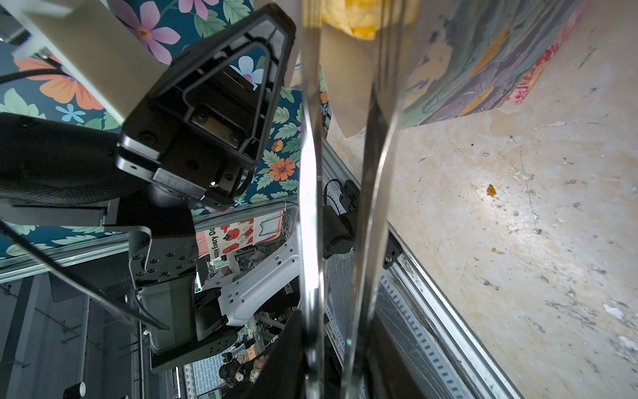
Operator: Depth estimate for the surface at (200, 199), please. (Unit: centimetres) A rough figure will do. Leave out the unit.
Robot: 14
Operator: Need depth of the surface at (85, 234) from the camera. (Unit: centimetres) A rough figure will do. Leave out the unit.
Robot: 54
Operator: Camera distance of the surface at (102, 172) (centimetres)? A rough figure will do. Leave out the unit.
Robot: 15
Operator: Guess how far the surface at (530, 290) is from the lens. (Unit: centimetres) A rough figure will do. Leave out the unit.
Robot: 27
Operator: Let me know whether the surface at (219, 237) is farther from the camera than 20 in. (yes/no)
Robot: Yes.
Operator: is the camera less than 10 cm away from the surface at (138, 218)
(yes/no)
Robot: No.
